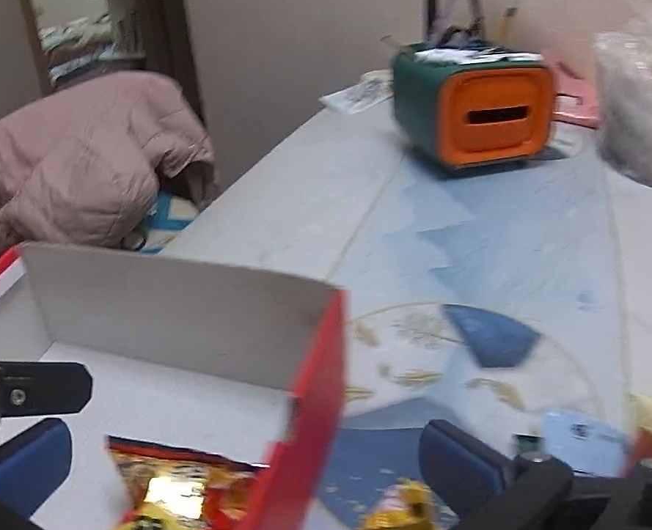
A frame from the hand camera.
I want to know how far the surface at (153, 34) is from the camera. Approx. 2.587 meters
How far from the camera would you say the surface at (301, 28) is? Approx. 1.160 meters
Tell me the distance between the surface at (200, 398) and the surface at (470, 152). Approx. 0.454 meters
What is the distance between the camera and the surface at (200, 398)? Approx. 0.402 meters
quick check: the surface at (64, 40) or the surface at (490, 119) closer to cam? The surface at (490, 119)
